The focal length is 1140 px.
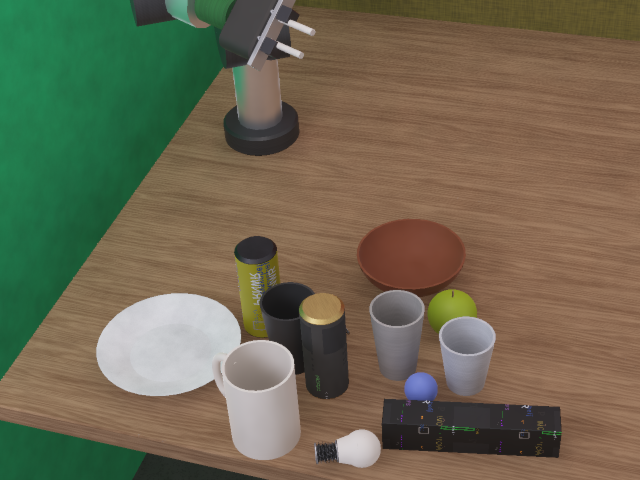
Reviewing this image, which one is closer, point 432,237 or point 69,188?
point 432,237

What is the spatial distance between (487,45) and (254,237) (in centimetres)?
77.6

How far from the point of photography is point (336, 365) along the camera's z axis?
135.2 centimetres

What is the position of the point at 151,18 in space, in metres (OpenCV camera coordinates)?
(-0.209, -0.275, 1.417)

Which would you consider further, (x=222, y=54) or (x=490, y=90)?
(x=490, y=90)

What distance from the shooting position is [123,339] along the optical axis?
1.476 m

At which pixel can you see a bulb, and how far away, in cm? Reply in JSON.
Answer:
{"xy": [351, 449], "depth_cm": 128.3}

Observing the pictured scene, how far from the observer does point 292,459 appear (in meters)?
1.321

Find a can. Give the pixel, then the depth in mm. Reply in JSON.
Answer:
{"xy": [324, 345], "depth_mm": 1325}

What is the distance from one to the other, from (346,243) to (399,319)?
23.6 centimetres

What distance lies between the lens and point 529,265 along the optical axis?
1558 mm

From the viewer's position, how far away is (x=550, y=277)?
153.7 centimetres

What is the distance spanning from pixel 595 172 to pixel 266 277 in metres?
0.584

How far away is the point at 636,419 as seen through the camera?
1.339m

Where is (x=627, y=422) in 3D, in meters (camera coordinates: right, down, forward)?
(0.360, 0.214, 1.336)

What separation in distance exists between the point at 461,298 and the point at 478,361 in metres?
0.120

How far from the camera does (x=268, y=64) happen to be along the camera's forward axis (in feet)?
5.642

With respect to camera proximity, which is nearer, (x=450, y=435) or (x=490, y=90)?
(x=450, y=435)

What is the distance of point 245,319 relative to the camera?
1.467 m
